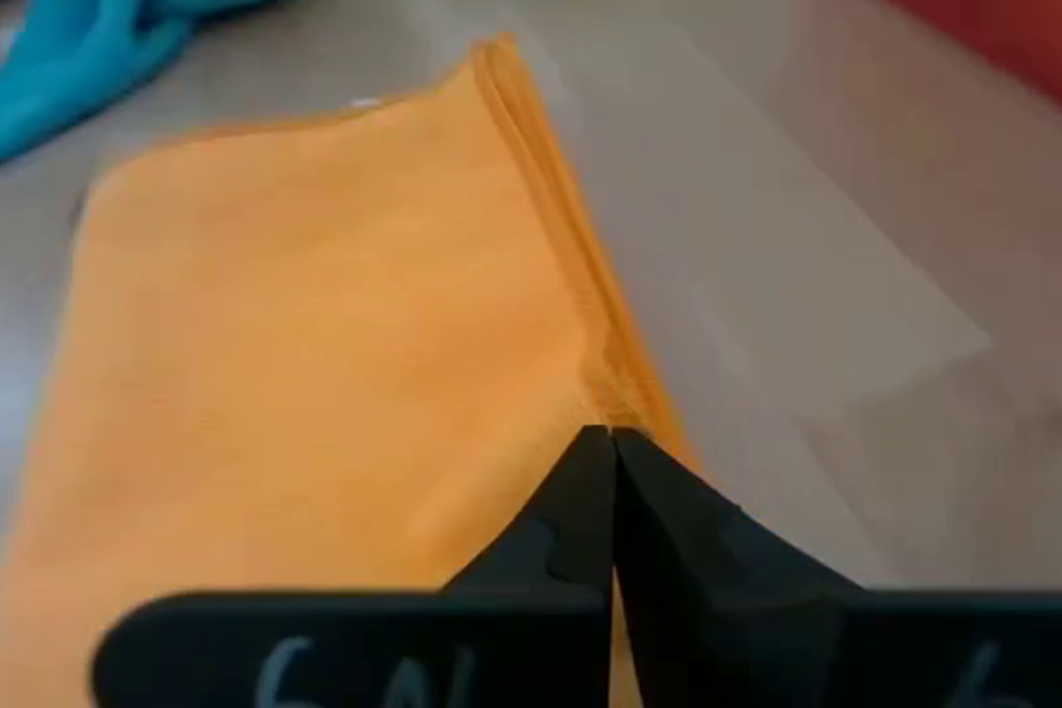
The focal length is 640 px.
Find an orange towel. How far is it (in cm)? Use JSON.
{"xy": [349, 347], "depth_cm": 16.8}
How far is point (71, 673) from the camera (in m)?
0.136
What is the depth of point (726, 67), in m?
0.209
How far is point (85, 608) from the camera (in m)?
0.143
